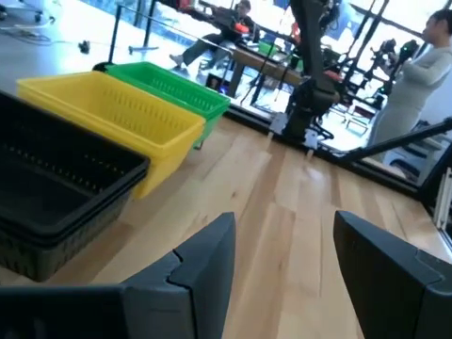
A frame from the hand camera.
- the yellow basket at pixel x=90, y=98 distance along gripper axis: 27 cm
- lateral correction for the black basket at pixel x=56, y=177: left 20 cm
- hand lateral shift for the yellow basket at pixel x=90, y=98: left 21 cm
- the black basket at pixel x=56, y=177 depth along approach from the fingertips: 17 cm
